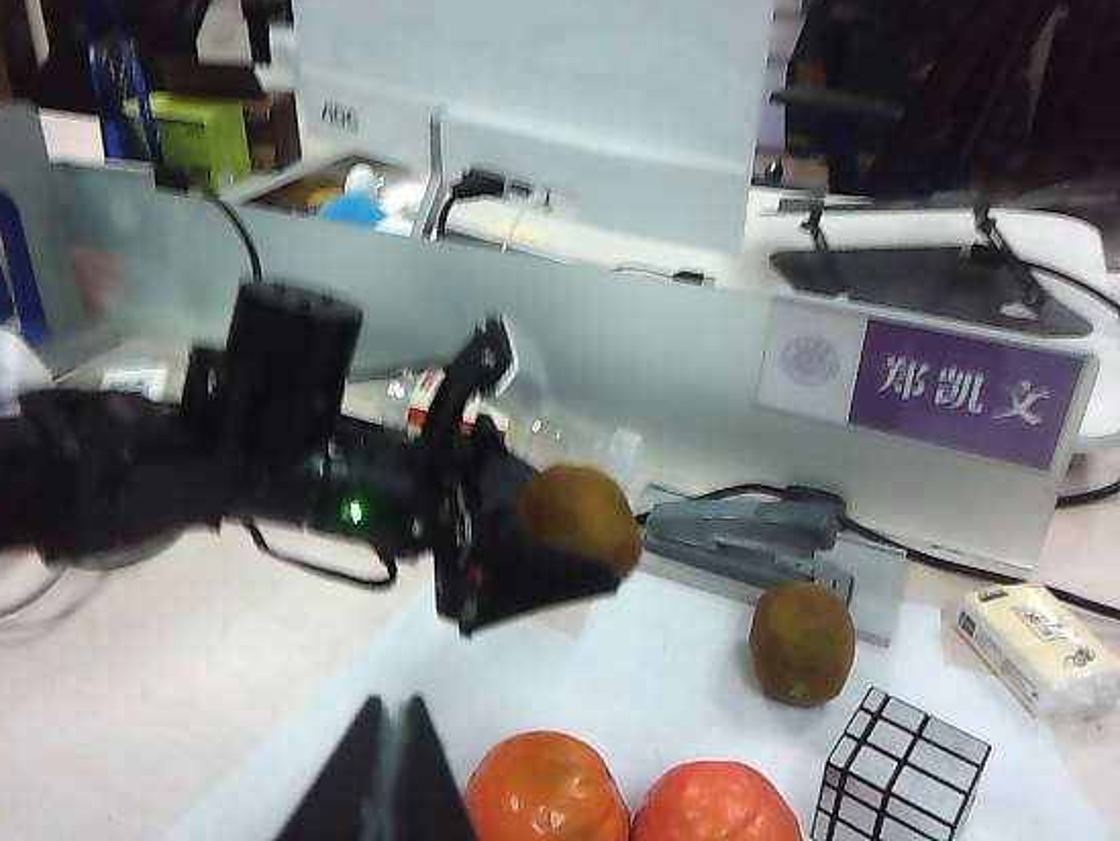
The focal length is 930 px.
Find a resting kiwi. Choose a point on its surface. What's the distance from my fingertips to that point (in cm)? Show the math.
Where the fingertips would meet: pixel (392, 709), depth: about 9.6 cm
Resting kiwi: pixel (804, 641), depth: about 51.2 cm
Forward = object depth - fingertip depth = 51.2 - 9.6 = 41.6 cm
Right of the fingertips: about 18.8 cm
Down from the fingertips: about 12.4 cm
Straight-line distance = sqrt(forward^2 + right^2 + down^2) = sqrt(41.6^2 + 18.8^2 + 12.4^2) = 47.3 cm
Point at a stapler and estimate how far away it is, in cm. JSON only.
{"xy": [764, 546], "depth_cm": 60.5}
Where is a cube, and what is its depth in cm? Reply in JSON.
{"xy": [900, 764], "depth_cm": 43.0}
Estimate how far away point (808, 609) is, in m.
0.525
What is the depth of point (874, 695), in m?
0.465
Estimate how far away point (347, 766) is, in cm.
8.5
